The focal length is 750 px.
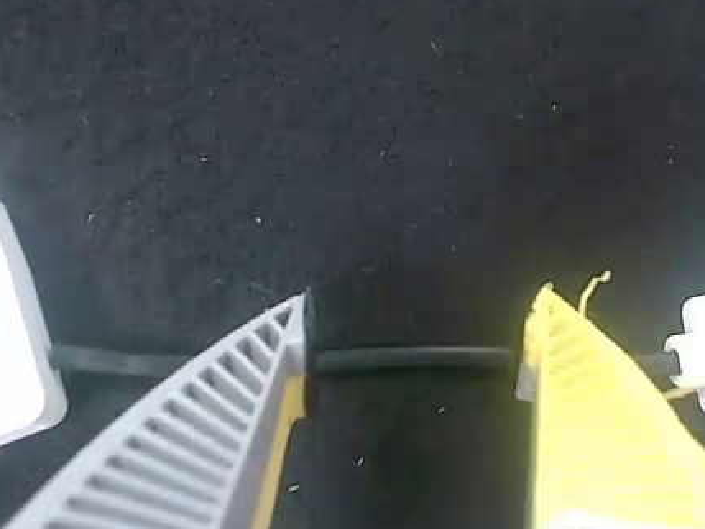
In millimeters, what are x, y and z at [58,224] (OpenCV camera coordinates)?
(-66, -9, 170)

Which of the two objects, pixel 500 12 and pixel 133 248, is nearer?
pixel 133 248

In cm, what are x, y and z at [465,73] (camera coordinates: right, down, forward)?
(2.9, -5.0, 19.1)

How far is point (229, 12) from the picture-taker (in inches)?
7.38

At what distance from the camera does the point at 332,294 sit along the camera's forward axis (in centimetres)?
17.3

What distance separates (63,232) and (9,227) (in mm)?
12

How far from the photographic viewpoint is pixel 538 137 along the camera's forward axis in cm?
18.8

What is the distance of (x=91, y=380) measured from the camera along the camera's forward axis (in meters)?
0.164

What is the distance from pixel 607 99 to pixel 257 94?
0.301 ft

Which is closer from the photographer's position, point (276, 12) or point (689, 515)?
point (689, 515)

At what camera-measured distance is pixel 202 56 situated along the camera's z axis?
184 mm

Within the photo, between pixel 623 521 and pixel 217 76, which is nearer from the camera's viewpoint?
pixel 623 521

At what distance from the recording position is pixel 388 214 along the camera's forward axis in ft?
0.587

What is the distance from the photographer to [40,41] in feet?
0.591

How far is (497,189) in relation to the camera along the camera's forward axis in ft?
0.603

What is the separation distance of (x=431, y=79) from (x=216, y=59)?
0.054 m

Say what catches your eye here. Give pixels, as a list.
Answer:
- black cord (405, 357)
